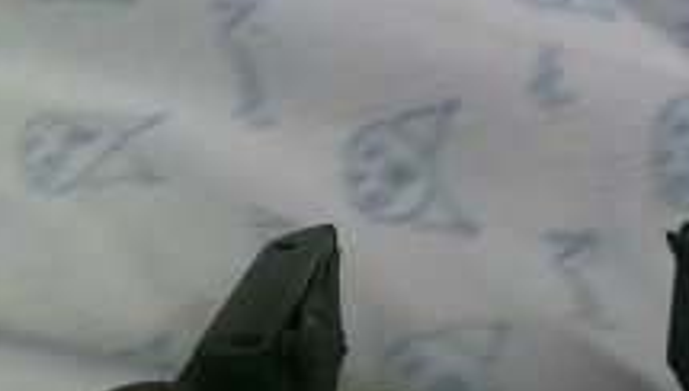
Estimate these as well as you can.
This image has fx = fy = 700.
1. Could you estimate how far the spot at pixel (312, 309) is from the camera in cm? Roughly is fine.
The depth is 8 centimetres.
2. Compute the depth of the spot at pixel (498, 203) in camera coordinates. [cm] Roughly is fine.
Roughly 14 centimetres.
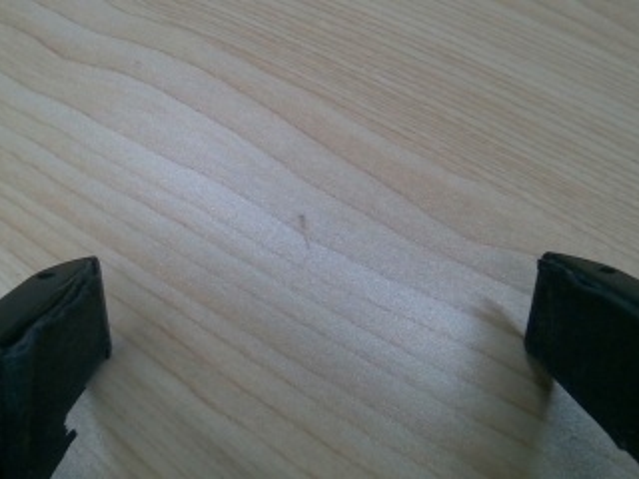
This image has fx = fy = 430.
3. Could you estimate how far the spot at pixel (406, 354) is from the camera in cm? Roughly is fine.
The depth is 10 centimetres.
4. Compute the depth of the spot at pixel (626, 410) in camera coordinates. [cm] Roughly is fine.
Roughly 7 centimetres.
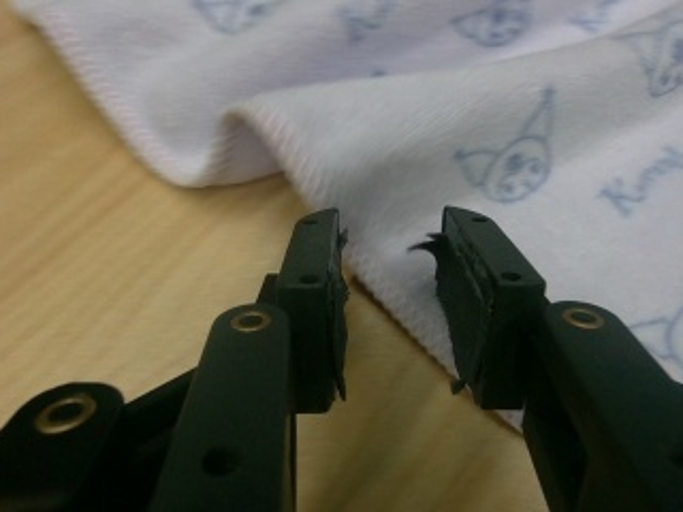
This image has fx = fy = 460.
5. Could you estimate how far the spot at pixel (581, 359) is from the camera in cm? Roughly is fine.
The depth is 6 centimetres.
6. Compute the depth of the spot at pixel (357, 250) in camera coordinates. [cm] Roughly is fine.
Roughly 11 centimetres.
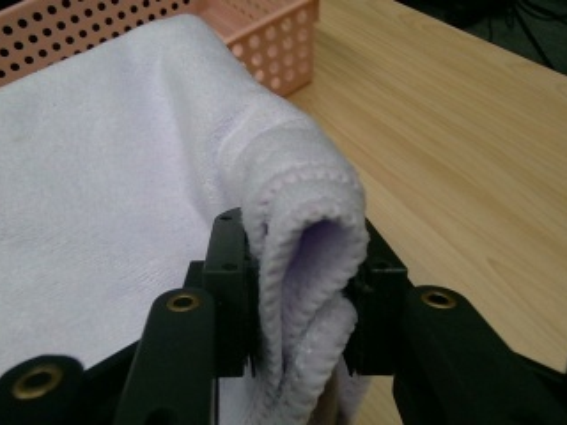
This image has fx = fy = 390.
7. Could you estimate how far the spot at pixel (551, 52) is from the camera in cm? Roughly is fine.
The depth is 140 centimetres.
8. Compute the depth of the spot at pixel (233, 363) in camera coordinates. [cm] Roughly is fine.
Roughly 8 centimetres.
